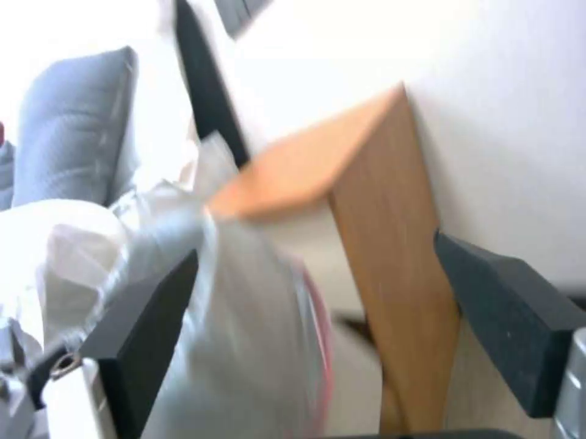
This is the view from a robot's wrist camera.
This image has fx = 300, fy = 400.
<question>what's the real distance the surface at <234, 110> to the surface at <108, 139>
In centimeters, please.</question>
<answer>33.3 cm</answer>
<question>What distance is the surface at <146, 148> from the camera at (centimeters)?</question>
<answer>74.9 cm</answer>
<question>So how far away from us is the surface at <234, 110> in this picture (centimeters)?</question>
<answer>87.8 cm</answer>
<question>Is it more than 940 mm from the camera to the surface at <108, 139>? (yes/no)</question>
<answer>no</answer>
